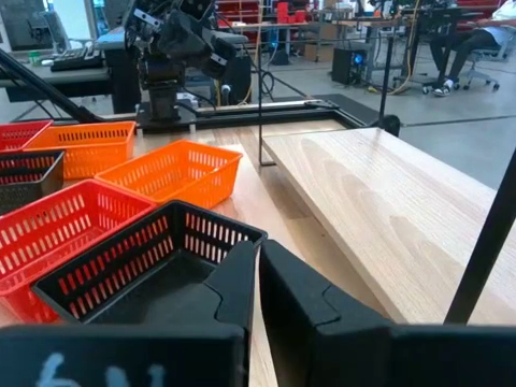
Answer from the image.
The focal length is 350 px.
Query: The red basket at column 19, row 246 would fall on which page of a book spread, right or left, if the image is printed mirrored?
Result: right
Query: Pushed sideways the long way to the frame's border, which border does the red basket at column 19, row 246 hit, right or left?
Result: right
